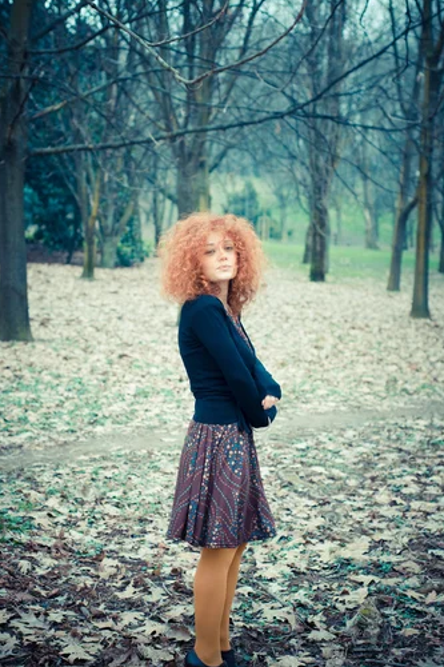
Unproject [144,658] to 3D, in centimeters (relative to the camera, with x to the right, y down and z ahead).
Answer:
(-38, 161, 329)

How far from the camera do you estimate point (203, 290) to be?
118 inches

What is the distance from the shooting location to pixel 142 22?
10860 mm

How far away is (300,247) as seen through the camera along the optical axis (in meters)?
47.5

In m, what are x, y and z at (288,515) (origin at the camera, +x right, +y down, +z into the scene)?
(0.51, 1.40, 5.12)

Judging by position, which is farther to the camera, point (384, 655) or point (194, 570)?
point (194, 570)

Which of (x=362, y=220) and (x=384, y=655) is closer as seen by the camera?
(x=384, y=655)

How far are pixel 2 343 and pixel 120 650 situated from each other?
826 centimetres

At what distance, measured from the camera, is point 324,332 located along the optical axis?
45.3 ft

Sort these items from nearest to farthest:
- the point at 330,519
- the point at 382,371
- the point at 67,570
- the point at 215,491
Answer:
the point at 215,491 → the point at 67,570 → the point at 330,519 → the point at 382,371

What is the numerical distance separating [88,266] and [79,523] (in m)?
16.6

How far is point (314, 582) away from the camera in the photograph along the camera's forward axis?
13.6ft

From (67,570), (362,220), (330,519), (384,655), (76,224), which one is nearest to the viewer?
(384,655)

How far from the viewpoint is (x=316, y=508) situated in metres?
5.26

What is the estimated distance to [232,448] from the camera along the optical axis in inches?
112

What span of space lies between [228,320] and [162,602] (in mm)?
1898

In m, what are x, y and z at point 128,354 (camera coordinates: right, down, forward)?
(-1.53, 0.34, 10.93)

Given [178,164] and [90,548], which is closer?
[90,548]

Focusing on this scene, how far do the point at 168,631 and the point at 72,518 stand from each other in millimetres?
1640

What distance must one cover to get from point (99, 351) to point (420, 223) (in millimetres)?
8480

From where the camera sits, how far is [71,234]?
2609 cm

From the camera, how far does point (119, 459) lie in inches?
248

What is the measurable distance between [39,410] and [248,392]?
547cm
